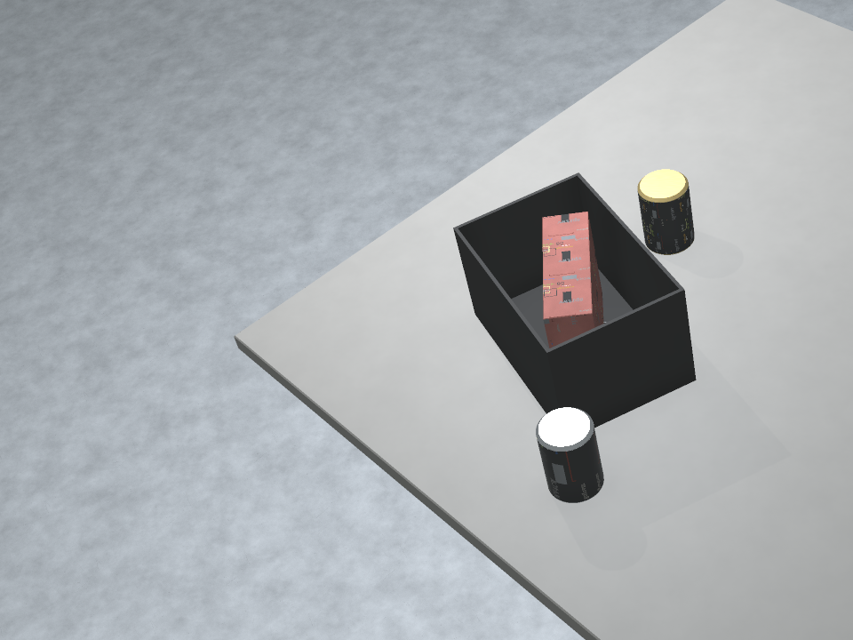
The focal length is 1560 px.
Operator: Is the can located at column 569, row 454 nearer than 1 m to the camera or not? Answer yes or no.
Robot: no
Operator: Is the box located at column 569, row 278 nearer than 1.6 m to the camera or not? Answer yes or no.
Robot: no
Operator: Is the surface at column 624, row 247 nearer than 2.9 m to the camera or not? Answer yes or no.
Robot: yes
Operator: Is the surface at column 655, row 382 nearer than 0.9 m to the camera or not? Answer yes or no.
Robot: no
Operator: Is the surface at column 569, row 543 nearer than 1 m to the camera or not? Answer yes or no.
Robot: no
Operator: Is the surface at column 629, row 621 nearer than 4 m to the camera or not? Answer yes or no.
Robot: yes
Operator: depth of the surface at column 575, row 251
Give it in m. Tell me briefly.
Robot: About 2.12 m from the camera.
